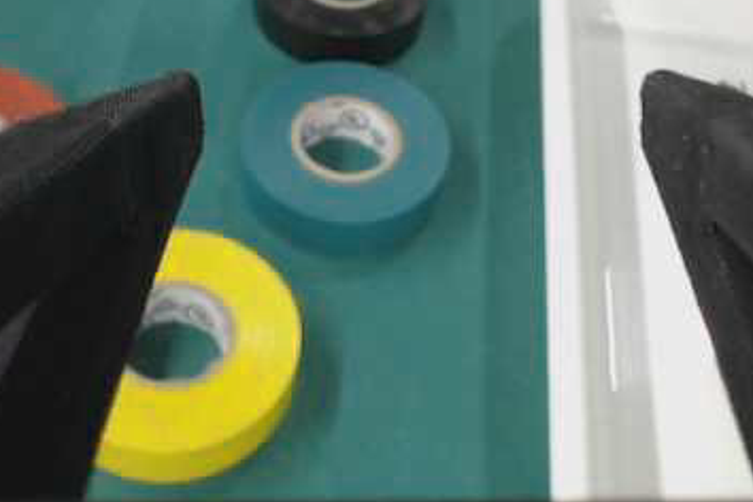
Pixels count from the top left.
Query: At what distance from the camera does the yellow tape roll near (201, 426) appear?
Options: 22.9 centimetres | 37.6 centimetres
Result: 37.6 centimetres
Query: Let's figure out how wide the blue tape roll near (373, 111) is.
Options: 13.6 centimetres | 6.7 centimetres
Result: 6.7 centimetres
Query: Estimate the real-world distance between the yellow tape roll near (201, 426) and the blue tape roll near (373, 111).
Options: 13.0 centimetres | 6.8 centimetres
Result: 13.0 centimetres
